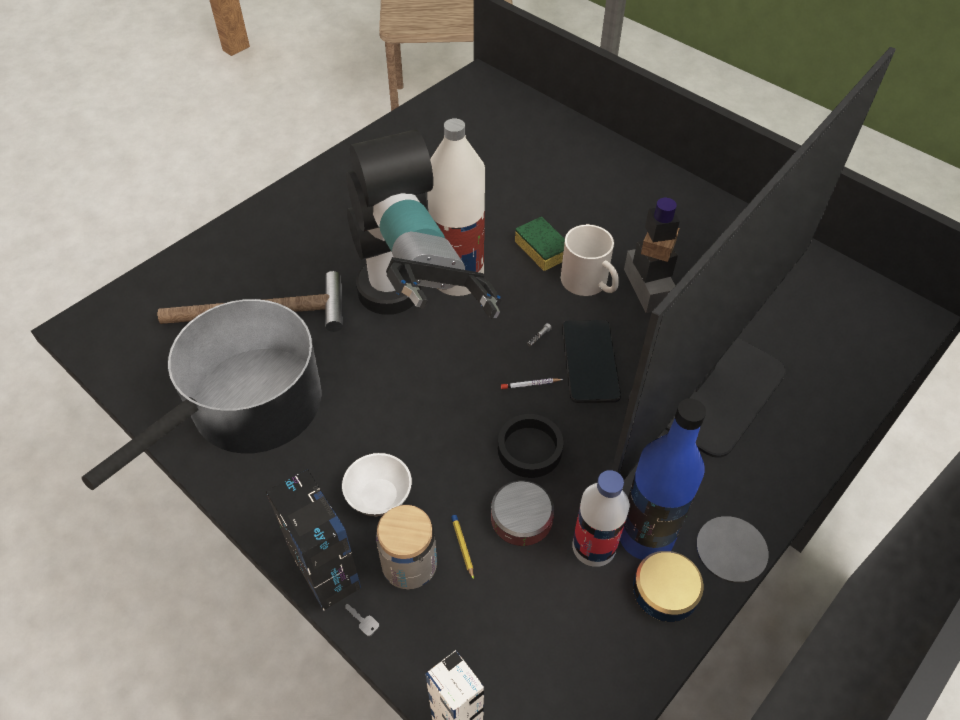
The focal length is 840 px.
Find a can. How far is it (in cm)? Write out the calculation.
Pixel: (667, 586)
Edges: (637, 571), (698, 601)
Size in pixels = √((698 − 637)² + (601 − 571)²) = 68 px
Physical size ≈ 8.2 cm
Depth = focal length × physical size ÷ size in pixels = 840 × 8.2 ÷ 68 = 101.3 cm
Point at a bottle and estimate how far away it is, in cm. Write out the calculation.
Pixel: (665, 484)
Edges: (637, 469), (697, 489)
Size in pixels = √((697 − 637)² + (489 − 469)²) = 63 px
Physical size ≈ 7.1 cm
Depth = focal length × physical size ÷ size in pixels = 840 × 7.1 ÷ 63 = 94.7 cm
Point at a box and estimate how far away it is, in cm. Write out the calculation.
Pixel: (315, 538)
Edges: (291, 552), (342, 525)
Size in pixels = √((342 − 291)² + (552 − 525)²) = 58 px
Physical size ≈ 6.9 cm
Depth = focal length × physical size ÷ size in pixels = 840 × 6.9 ÷ 58 = 99.9 cm
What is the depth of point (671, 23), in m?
3.444
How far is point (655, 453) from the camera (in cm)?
96.5
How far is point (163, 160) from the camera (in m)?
2.989
